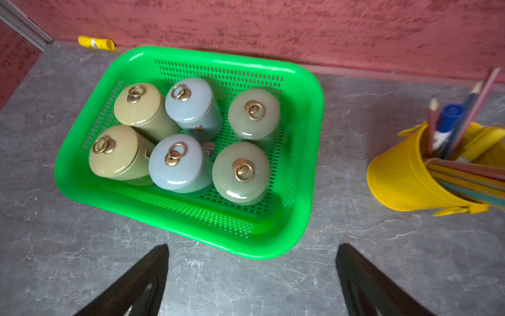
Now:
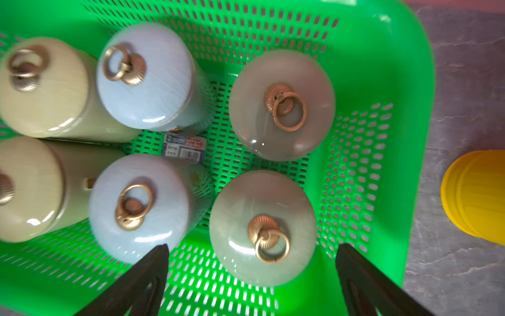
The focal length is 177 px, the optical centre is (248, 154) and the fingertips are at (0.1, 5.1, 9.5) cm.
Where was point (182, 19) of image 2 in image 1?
[208, 77]
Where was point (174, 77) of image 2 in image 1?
[203, 99]
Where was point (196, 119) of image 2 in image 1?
[211, 125]
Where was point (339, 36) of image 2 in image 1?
[285, 85]
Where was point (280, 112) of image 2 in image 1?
[251, 112]
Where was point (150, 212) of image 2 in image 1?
[183, 157]
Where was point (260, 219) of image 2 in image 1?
[239, 160]
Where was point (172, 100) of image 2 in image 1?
[200, 109]
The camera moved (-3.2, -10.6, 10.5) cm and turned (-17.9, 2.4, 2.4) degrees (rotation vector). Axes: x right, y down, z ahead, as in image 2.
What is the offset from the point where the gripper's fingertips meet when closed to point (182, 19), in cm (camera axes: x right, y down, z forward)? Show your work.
In image 1: (208, 77)
Lens distortion: small, but non-square pixels can throw off triangulation
Estimated depth: about 16.6 cm
Right of the camera: about -6.2 cm
Down from the camera: about -11.8 cm
From the fingertips = (right, down, depth) - fingertips = (-6.2, -11.8, 16.6) - (0.1, 5.1, 9.5) = (-6.3, -16.9, 7.1) cm
Would closing now pinch that exact spot? no
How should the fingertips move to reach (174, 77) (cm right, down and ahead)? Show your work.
In image 1: (203, 99)
Lens distortion: small, but non-square pixels can throw off triangulation
Estimated depth: about 13.2 cm
Right of the camera: about -5.5 cm
Down from the camera: about -5.4 cm
From the fingertips = (right, down, depth) - fingertips = (-5.5, -5.4, 13.2) - (0.1, 5.1, 9.5) = (-5.6, -10.5, 3.7) cm
Would closing now pinch that exact spot? no
